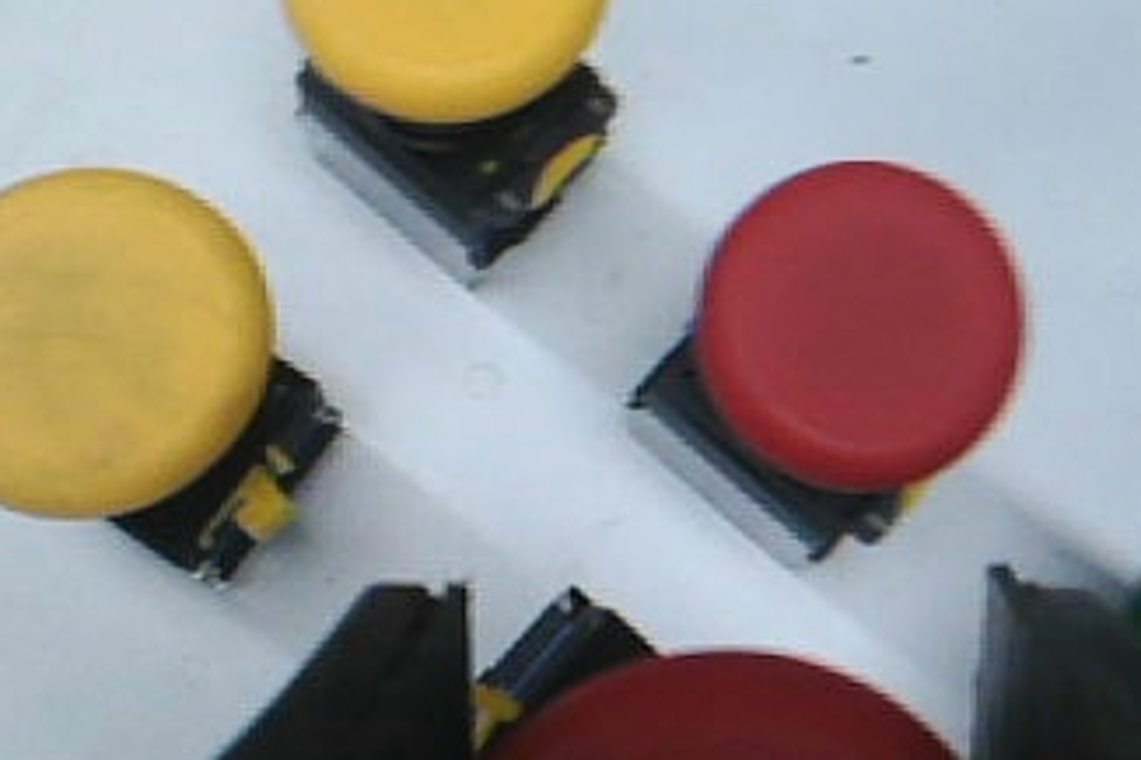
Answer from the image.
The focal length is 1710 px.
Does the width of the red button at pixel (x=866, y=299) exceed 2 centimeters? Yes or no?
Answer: Yes
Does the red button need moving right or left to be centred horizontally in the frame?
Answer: Left
